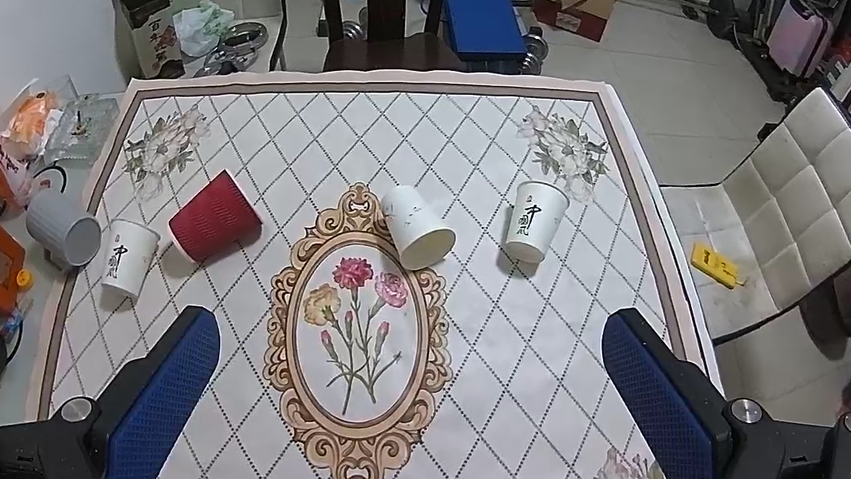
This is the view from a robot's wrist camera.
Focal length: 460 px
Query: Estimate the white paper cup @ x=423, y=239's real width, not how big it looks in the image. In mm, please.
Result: 60 millimeters
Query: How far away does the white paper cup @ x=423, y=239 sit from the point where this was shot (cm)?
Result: 53.0 centimeters
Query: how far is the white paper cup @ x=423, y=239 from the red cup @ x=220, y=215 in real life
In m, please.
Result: 0.247 meters
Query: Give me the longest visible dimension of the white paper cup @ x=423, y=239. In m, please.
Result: 0.104 meters
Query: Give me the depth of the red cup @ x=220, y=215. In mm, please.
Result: 527 millimeters
